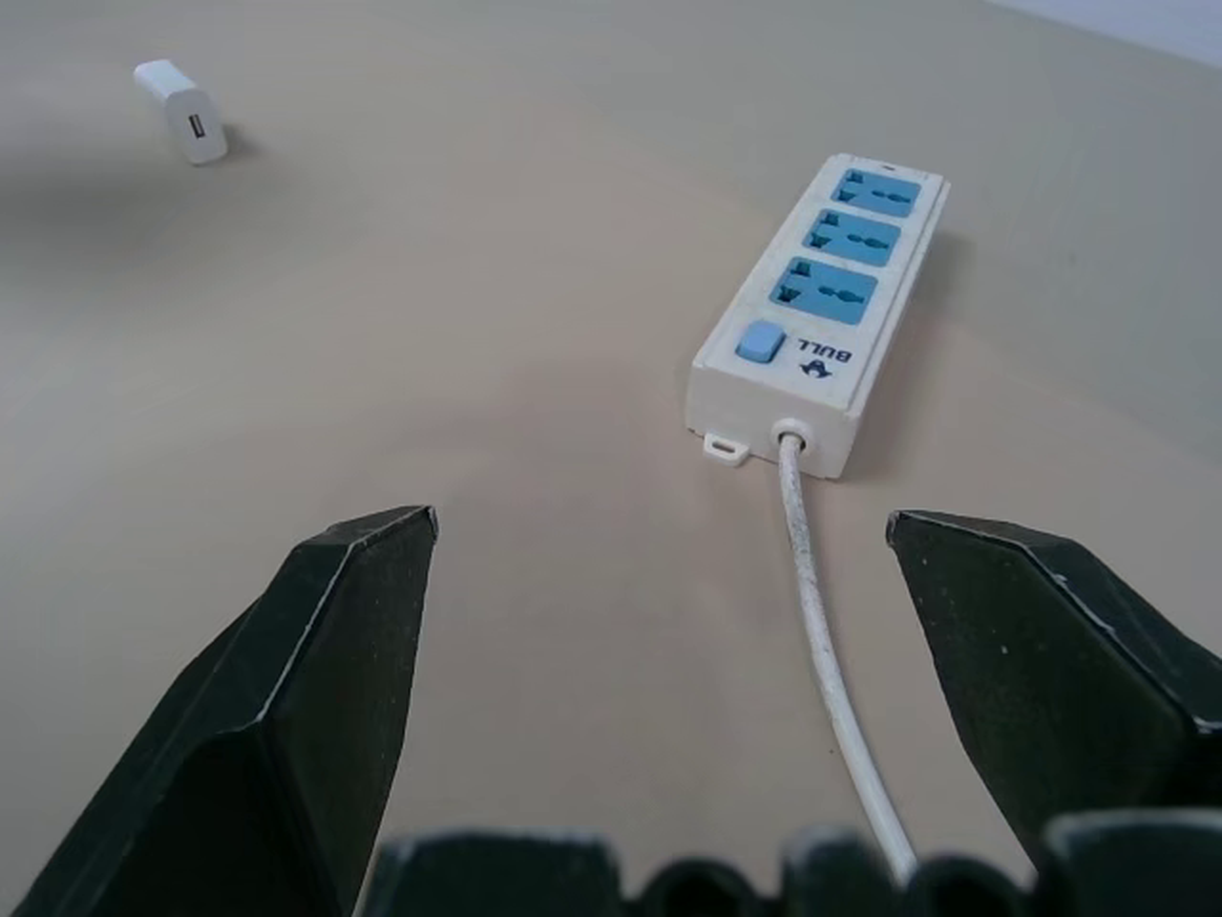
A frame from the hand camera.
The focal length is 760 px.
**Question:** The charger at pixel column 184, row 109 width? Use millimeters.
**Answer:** About 24 millimeters across.

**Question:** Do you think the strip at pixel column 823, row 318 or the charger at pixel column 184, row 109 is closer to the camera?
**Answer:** the strip

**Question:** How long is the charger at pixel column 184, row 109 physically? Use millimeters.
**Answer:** Maybe 62 millimeters.

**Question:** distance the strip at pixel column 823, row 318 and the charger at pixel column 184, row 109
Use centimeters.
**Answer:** About 34.4 centimeters apart.

